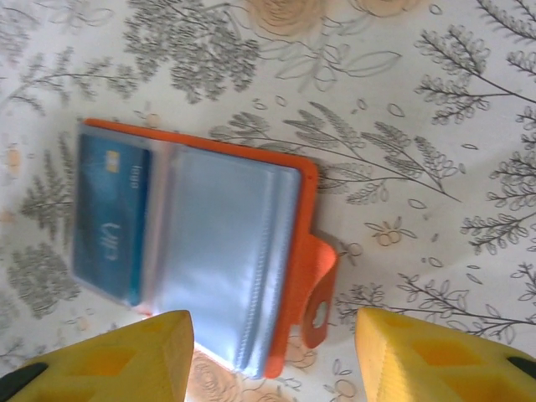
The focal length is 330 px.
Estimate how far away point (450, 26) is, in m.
0.115
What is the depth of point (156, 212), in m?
0.162
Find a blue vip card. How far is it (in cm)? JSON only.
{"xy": [114, 169], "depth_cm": 17.1}
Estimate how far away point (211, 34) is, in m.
0.153
